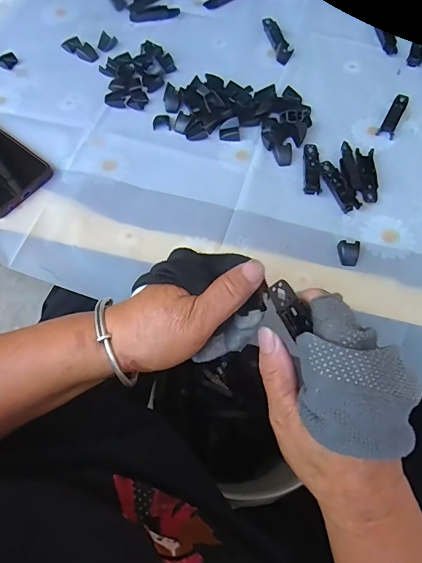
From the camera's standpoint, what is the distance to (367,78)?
0.48 meters

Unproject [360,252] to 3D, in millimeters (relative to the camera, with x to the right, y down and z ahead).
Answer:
(141, -27, 384)

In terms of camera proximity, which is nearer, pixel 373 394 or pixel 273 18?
pixel 373 394

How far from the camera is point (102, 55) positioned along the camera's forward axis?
0.50m

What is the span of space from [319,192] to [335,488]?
0.911 feet

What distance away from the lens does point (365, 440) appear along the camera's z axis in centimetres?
21.4

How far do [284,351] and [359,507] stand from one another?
0.308ft

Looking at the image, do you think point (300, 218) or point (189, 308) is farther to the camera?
point (300, 218)

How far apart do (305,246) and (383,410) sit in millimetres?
195

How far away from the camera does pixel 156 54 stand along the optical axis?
490 millimetres

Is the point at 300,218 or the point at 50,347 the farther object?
the point at 300,218

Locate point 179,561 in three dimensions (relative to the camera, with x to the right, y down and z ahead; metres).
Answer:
(-0.017, 0.150, 0.219)

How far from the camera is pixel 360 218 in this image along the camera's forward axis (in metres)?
0.40

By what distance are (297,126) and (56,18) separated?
0.36m

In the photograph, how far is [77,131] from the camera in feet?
1.47

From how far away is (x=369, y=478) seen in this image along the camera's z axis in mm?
226

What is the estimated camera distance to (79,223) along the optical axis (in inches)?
15.53

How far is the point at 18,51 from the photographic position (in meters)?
0.50

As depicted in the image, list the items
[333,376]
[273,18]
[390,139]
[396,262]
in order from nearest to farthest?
[333,376] → [396,262] → [390,139] → [273,18]

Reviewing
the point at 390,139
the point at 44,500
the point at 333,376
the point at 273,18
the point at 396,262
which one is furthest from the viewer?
the point at 273,18

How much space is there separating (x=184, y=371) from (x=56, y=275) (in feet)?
1.19

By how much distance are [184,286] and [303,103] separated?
1.048 feet

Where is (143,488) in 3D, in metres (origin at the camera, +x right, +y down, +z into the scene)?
(-0.047, 0.145, 0.286)
